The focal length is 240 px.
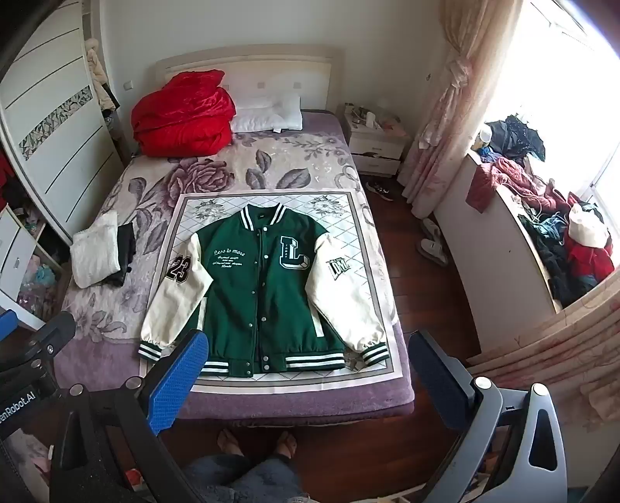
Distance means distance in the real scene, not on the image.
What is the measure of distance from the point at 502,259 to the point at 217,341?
5.422 feet

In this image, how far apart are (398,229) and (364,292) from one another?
3.541 feet

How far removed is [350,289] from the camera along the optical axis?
918mm

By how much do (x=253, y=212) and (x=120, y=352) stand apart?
844 millimetres

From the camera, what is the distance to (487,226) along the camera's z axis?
129.7 centimetres

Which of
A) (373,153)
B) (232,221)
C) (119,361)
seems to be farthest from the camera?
(373,153)

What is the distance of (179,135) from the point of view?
3.700 ft

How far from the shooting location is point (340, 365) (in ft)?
2.506

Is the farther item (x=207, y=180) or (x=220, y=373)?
(x=207, y=180)

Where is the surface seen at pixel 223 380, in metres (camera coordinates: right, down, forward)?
(-0.291, 0.405, 0.713)

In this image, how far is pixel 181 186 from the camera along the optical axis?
1.131 m

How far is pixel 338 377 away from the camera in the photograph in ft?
2.497

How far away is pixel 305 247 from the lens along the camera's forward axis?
99.2 cm

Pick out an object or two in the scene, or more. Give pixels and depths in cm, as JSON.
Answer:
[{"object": "nightstand", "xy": [378, 146], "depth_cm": 169.1}]

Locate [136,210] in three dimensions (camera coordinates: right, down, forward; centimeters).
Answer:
(-93.3, -28.2, 103.3)

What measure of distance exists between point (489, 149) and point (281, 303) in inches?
71.30

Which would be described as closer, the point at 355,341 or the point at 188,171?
the point at 355,341

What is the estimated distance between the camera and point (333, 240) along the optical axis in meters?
1.014
